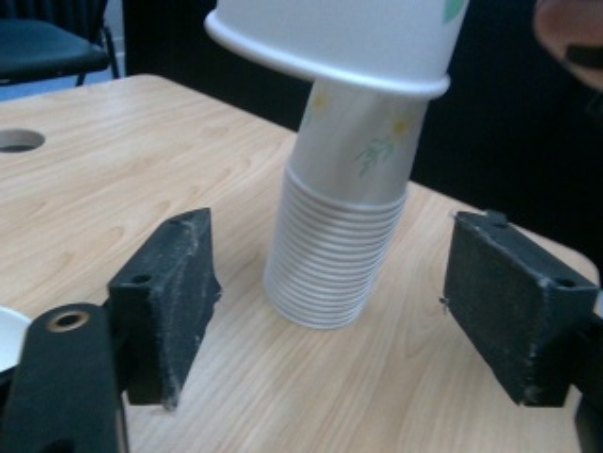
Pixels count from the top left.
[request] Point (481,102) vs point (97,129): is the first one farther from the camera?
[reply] yes
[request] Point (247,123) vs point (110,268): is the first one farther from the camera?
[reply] yes
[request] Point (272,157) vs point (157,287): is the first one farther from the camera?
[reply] yes
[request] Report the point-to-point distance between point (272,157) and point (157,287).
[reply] 38.9 cm
